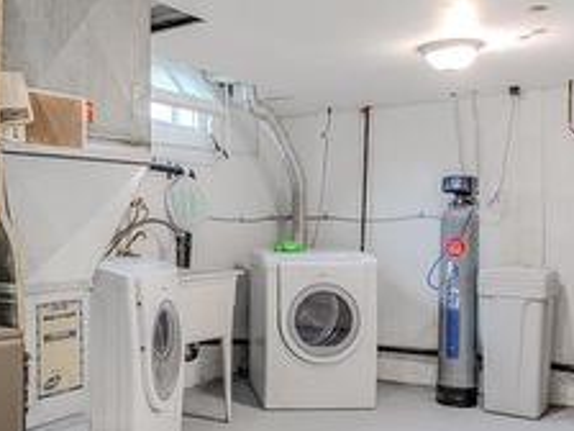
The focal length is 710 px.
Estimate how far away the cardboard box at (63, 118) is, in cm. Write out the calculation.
Edges: (25, 124), (90, 124)
Real size ≈ 20.4 cm
Size in the image = 90 − 25 = 65 px
Depth = focal length × real size ÷ size in the image = 710 × 20.4 ÷ 65 = 222.8 cm
